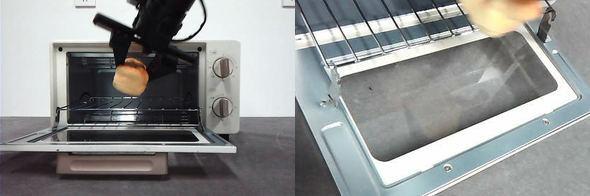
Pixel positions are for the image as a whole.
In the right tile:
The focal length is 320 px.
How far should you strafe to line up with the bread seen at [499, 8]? 3.9 cm right
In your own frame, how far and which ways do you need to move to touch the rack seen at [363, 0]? 9.0 cm left, 7.9 cm up, 26.0 cm forward
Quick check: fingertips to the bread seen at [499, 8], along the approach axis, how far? 14.3 cm
